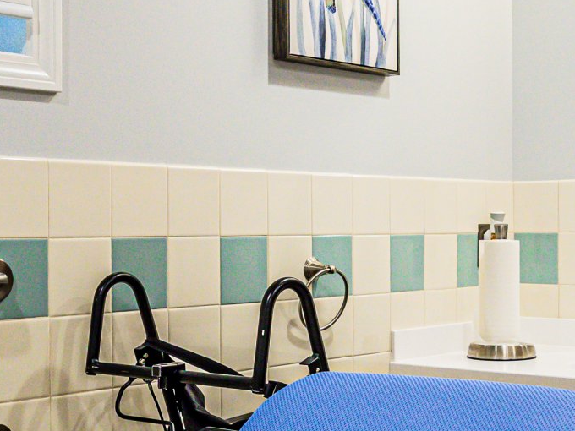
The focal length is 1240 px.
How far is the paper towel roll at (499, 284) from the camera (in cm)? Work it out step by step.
Edges: (499, 238), (499, 343)
True size ≈ 25.1 cm
Size in pixels = 343 − 238 = 105 px
Distance from the camera = focal length × true size / size in pixels = 1240 × 25.1 / 105 = 296.4 cm
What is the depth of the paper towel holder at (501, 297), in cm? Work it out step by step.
Edges: (502, 217), (501, 361)
True size ≈ 34.5 cm
Size in pixels = √((502 − 501)² + (361 − 217)²) = 144 px
Distance from the camera = focal length × true size / size in pixels = 1240 × 34.5 / 144 = 297.1 cm
